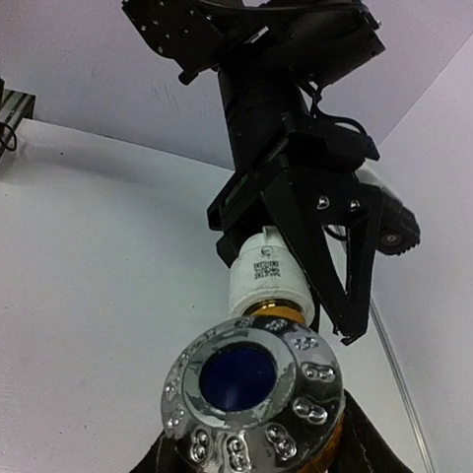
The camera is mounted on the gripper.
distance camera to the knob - 7.8 centimetres
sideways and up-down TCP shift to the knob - 0.6 centimetres left, then 2.2 centimetres up
